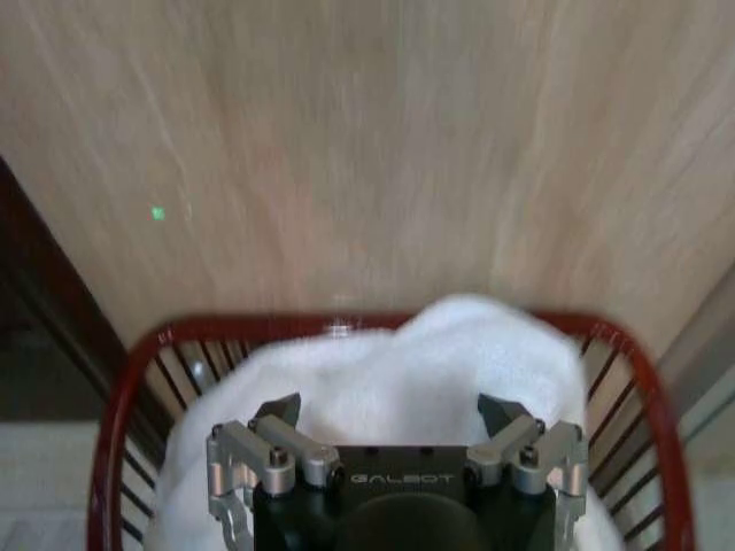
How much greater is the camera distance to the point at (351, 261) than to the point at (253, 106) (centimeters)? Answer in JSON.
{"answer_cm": 6.9}
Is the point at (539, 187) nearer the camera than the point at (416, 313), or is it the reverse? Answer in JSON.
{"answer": "point at (539, 187)"}
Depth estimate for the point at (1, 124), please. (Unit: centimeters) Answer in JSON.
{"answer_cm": 21.5}
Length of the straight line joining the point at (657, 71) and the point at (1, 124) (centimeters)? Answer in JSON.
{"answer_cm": 36.8}
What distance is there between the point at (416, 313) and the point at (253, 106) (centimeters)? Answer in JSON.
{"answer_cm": 17.2}
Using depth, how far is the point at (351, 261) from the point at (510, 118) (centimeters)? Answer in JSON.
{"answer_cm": 12.9}
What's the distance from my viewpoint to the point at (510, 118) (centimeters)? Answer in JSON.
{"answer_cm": 21.5}
